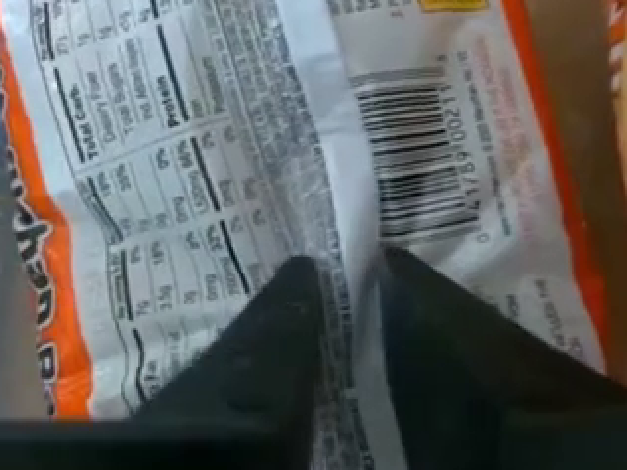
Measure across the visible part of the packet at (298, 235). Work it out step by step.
Real size ≈ 8.9 cm
Endpoints: (36, 303), (560, 169)
Size in the image = sqrt((560 - 36)^2 + (303 - 169)^2) = 541 px
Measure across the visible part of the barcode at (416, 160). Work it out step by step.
Real size ≈ 2.7 cm
Endpoints: (400, 71), (432, 240)
Size in the image = sqrt((432 - 400)^2 + (240 - 71)^2) = 172 px
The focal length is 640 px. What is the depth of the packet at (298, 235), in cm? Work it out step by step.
Distance from the camera = focal length * real size / size in the image = 640 * 8.9 / 541 = 10.5 cm
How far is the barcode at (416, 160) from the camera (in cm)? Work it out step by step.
Distance from the camera = focal length * real size / size in the image = 640 * 2.7 / 172 = 10.0 cm
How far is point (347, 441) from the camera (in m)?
0.098
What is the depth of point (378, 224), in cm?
10.0
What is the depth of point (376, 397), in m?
0.099
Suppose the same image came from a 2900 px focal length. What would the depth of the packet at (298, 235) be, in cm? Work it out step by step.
Distance from the camera = focal length * real size / size in the image = 2900 * 8.9 / 541 = 47.7 cm
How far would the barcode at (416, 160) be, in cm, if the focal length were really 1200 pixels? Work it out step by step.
Distance from the camera = focal length * real size / size in the image = 1200 * 2.7 / 172 = 18.8 cm
